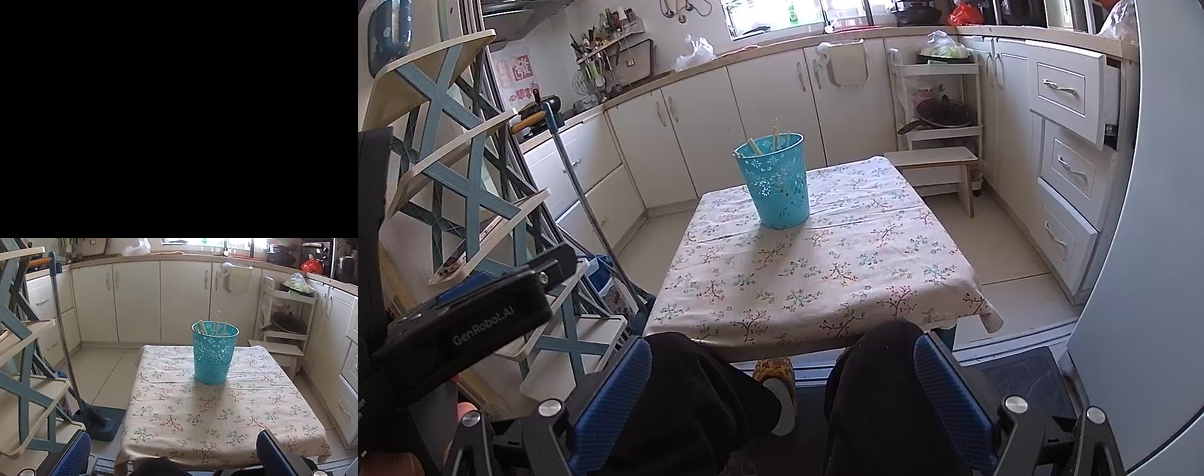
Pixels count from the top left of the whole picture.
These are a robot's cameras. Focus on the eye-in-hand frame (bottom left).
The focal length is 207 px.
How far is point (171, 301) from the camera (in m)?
1.502
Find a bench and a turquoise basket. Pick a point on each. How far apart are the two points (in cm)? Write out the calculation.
Bench: pixel (217, 417), depth ≈ 49.1 cm
Turquoise basket: pixel (215, 353), depth ≈ 54.8 cm
Offset across the image ≈ 16.1 cm
Depth offset = 54.8 - 49.1 = 5.7 cm
Distance = √(offset across the image² + depth offset²) = √(16.1² + 5.7²) = 17.1 cm
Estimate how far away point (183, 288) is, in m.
1.434
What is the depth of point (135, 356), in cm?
166.2
